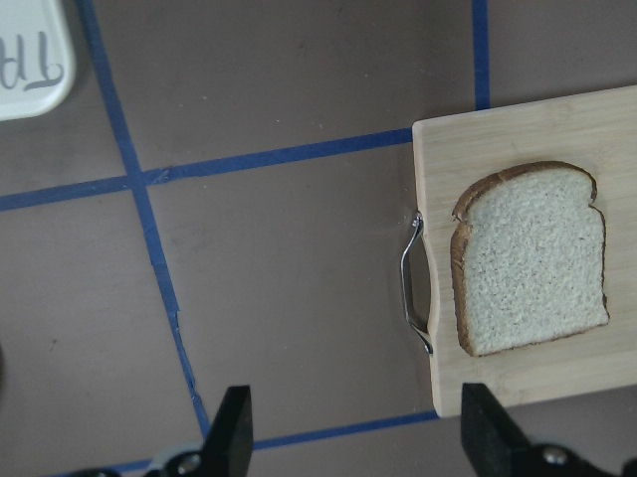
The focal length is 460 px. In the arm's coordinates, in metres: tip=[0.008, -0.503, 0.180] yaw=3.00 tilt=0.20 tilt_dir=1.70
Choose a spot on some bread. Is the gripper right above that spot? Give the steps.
Bread: pixel (530, 238)
Where the gripper would land: (323, 248)
Error right in the image ≈ 0.146 m
Error up in the image ≈ 0.008 m
Image right, in the arm's axes = (cos(yaw), sin(yaw)) = (cos(3.00), sin(3.00)) = (-0.990, 0.141)
Image up, in the arm's axes = (-sin(yaw), cos(yaw)) = (-0.141, -0.990)
Move = error right × image right + error up × image up = 0.146 × (-0.990, 0.141) + 0.008 × (-0.141, -0.990) = (-0.146, 0.013) m
Target = tip + move = (0.008, -0.503) + (-0.146, 0.013) = (-0.138, -0.490) m
Distance to move = √((-0.146)² + 0.013²) = 0.147 m
Lined up (within 0.02 m)? 0.147 ≥ 0.02, so no
